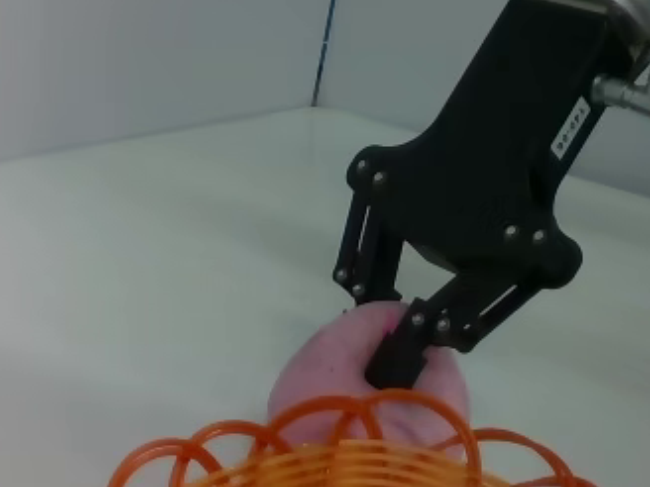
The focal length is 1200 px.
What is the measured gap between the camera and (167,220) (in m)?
0.625

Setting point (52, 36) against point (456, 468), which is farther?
point (52, 36)

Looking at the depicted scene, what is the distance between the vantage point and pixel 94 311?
495mm

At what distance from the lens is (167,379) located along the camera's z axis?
447 mm

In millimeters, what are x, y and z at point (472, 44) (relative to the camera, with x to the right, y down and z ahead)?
(110, -149, 911)

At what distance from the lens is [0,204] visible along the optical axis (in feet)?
1.975

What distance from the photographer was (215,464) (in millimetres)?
321

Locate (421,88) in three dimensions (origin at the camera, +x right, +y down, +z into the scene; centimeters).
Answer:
(7.4, -12.0, 93.4)

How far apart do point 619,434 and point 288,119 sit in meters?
0.482

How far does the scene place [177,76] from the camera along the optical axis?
0.791 metres

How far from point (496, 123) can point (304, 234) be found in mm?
272

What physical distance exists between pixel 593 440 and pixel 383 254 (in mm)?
120

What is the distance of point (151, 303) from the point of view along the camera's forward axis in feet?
1.682

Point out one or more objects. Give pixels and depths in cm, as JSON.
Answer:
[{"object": "peach", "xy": [359, 390], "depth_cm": 38.0}]

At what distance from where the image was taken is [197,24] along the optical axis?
0.792 m

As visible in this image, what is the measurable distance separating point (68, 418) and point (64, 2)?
33.7 cm

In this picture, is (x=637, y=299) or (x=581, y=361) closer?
(x=581, y=361)

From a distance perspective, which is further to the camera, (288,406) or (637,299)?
(637,299)
